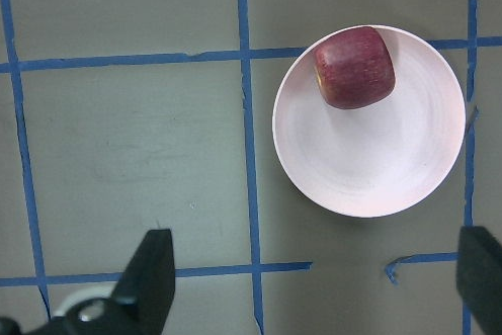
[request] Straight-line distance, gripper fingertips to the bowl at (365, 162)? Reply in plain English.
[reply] It measures 0.358 m.
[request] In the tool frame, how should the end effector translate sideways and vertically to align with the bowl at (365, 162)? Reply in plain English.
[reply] Shift 0.072 m right and 0.072 m down.
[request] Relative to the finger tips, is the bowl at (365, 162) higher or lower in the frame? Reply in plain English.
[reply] In the frame, the bowl at (365, 162) appears higher than the finger tips.
